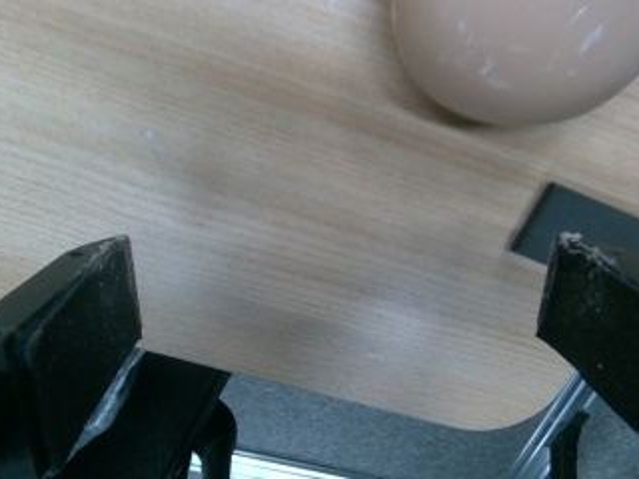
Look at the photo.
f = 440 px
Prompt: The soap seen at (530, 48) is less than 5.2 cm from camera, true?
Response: No

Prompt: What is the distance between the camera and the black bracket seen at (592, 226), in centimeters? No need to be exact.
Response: 11 cm

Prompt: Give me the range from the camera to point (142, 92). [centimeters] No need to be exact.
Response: 10 cm

